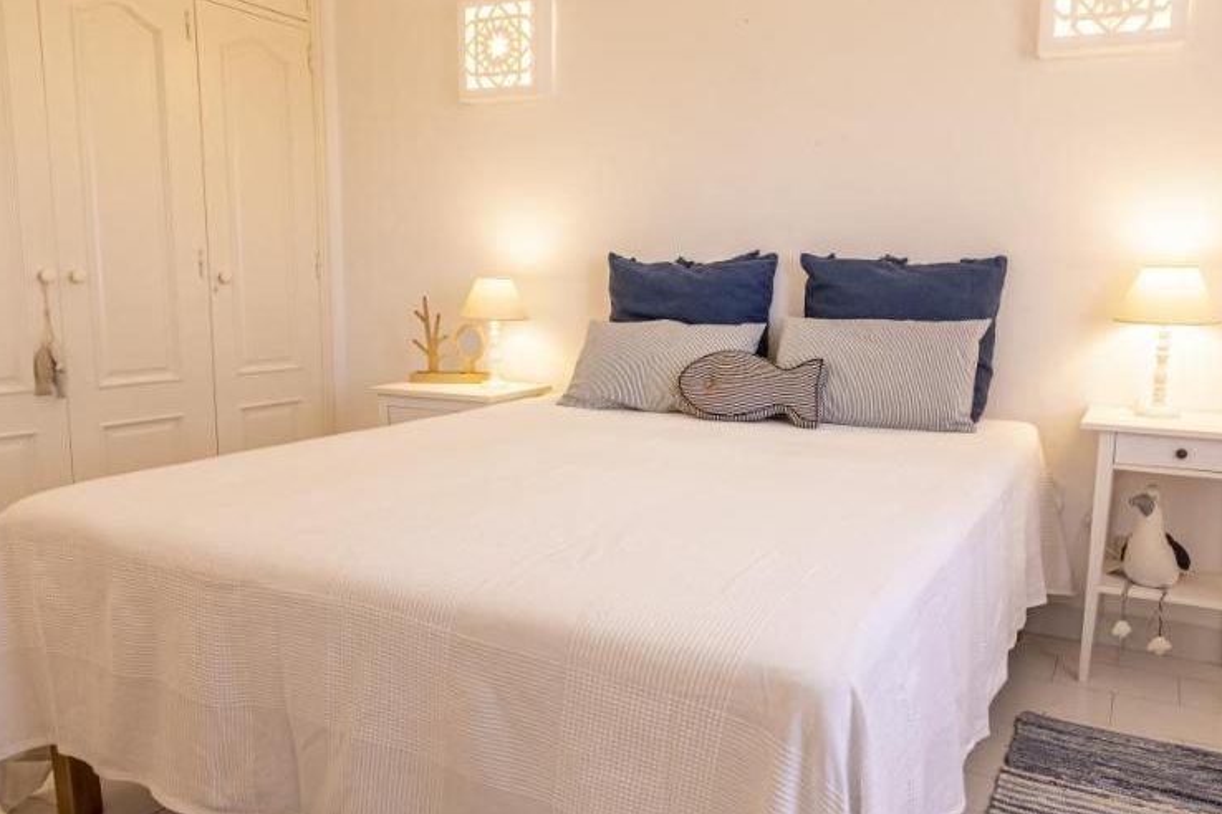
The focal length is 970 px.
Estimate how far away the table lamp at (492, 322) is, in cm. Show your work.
Opposite edges: (516, 283), (478, 369)
Physical span ≈ 35.2 cm
Span in the image = sqrt((516 - 478)^2 + (369 - 283)^2) = 94 px
Distance = focal length * physical span / span in the image = 970 * 35.2 / 94 = 363.2 cm
